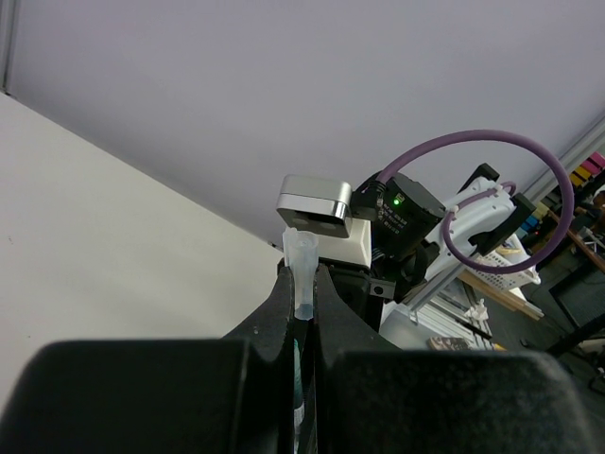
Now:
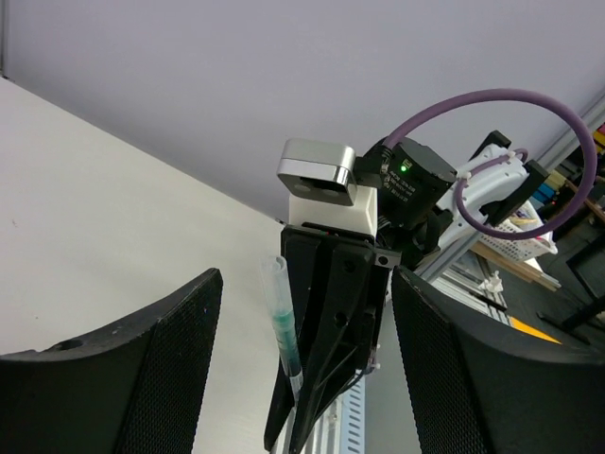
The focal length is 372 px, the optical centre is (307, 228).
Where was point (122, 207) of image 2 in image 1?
[118, 227]
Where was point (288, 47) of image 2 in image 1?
[288, 79]
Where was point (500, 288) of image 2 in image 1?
[485, 316]
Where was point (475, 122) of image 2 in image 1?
[463, 156]
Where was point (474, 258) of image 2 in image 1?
[460, 286]
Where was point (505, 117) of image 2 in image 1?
[492, 153]
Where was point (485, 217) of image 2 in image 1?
[474, 247]
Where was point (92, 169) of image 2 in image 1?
[89, 188]
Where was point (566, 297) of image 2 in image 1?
[549, 325]
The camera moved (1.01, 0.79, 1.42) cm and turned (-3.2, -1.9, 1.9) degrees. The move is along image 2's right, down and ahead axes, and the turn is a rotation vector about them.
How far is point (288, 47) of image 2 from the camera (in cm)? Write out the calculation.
Match in image 1: (288, 79)
Lens distortion: small
Corrected for the turn = (288, 79) rotated by (3.2, 1.9, -1.9) degrees = (295, 55)
Disparity in y = 55 - 47 = 8 px, too small to triangulate
Estimated depth ≈ 65.6 cm
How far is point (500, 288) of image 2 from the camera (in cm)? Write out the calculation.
Match in image 1: (485, 316)
Lens distortion: small
Corrected for the turn = (485, 316) rotated by (3.2, 1.9, -1.9) degrees = (501, 289)
Disparity in x = 501 - 500 = 1 px, too small to triangulate
Estimated depth ≈ 106.4 cm
